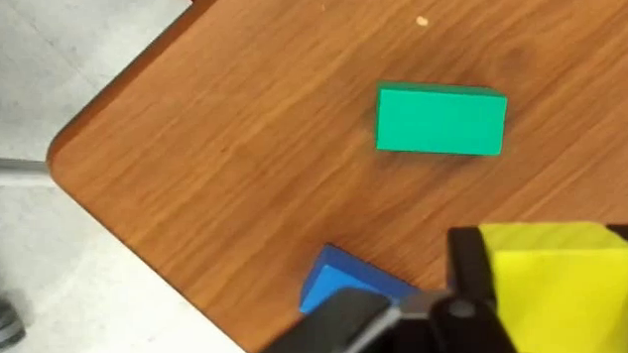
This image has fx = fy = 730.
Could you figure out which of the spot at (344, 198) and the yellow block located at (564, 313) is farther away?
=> The spot at (344, 198) is more distant.
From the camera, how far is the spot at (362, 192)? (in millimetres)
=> 377 millimetres, roughly.
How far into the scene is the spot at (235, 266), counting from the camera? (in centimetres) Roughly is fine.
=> Roughly 39 centimetres from the viewpoint.
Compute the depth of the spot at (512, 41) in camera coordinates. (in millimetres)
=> I'd say 351 millimetres.
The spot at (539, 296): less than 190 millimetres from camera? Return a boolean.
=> True
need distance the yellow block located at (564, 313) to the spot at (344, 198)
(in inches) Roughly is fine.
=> Roughly 9 inches.
